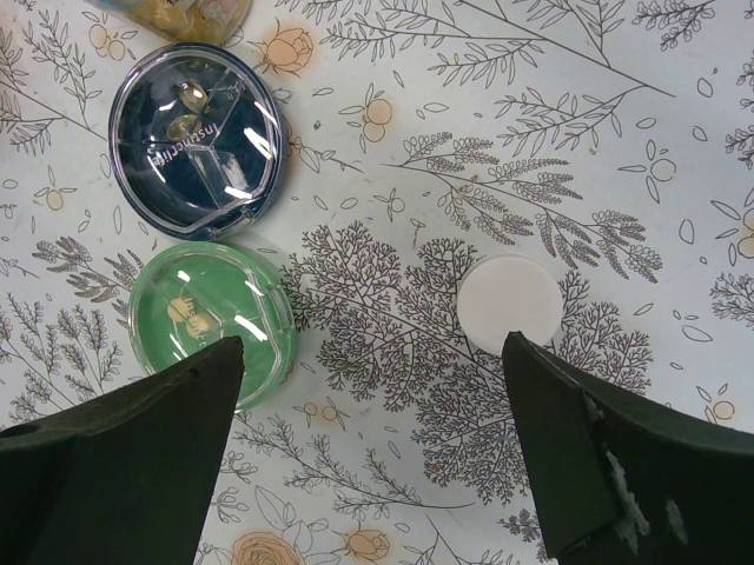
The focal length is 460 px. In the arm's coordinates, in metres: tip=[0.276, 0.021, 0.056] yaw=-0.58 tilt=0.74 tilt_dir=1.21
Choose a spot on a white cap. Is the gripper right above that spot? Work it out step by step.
White cap: at (509, 294)
Going straight down, the gripper lands at: (395, 316)
Gap right in the picture ≈ 0.044 m
Gap up in the picture ≈ 0.012 m
Picture right, in the arm's axes = (cos(yaw), sin(yaw)) = (cos(-0.58), sin(-0.58)) = (0.836, -0.548)
Picture up, in the arm's axes = (-sin(yaw), cos(yaw)) = (0.548, 0.836)
Move = gap right * picture right + gap up * picture up = 0.044 * (0.836, -0.548) + 0.012 * (0.548, 0.836) = (0.043, -0.014) m
New position = tip + move = (0.276, 0.021) + (0.043, -0.014) = (0.319, 0.007) m
Length of the move = sqrt(0.043^2 + (-0.014)^2) = 0.045 m
Lined up (within 0.02 m)? 0.045 >= 0.02, so no
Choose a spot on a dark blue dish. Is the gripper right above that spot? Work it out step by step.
Dark blue dish: at (197, 155)
Going straight down, the gripper lands at: (395, 316)
Gap right in the picture ≈ -0.078 m
Gap up in the picture ≈ 0.065 m
Picture right, in the arm's axes = (cos(yaw), sin(yaw)) = (cos(-0.58), sin(-0.58)) = (0.836, -0.548)
Picture up, in the arm's axes = (-sin(yaw), cos(yaw)) = (0.548, 0.836)
Move = gap right * picture right + gap up * picture up = -0.078 * (0.836, -0.548) + 0.065 * (0.548, 0.836) = (-0.030, 0.097) m
New position = tip + move = (0.276, 0.021) + (-0.030, 0.097) = (0.246, 0.118) m
Length of the move = sqrt((-0.030)^2 + 0.097^2) = 0.102 m
Lined up (within 0.02 m)? 0.102 >= 0.02, so no
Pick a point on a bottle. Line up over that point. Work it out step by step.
Bottle: at (179, 20)
Going straight down, the gripper lands at: (395, 316)
Gap right in the picture ≈ -0.073 m
Gap up in the picture ≈ 0.109 m
Picture right, in the arm's axes = (cos(yaw), sin(yaw)) = (cos(-0.58), sin(-0.58)) = (0.836, -0.548)
Picture up, in the arm's axes = (-sin(yaw), cos(yaw)) = (0.548, 0.836)
Move = gap right * picture right + gap up * picture up = -0.073 * (0.836, -0.548) + 0.109 * (0.548, 0.836) = (-0.001, 0.131) m
New position = tip + move = (0.276, 0.021) + (-0.001, 0.131) = (0.275, 0.152) m
Length of the move = sqrt((-0.001)^2 + 0.131^2) = 0.131 m
Lined up already (within 0.02 m)? 0.131 >= 0.02, so no
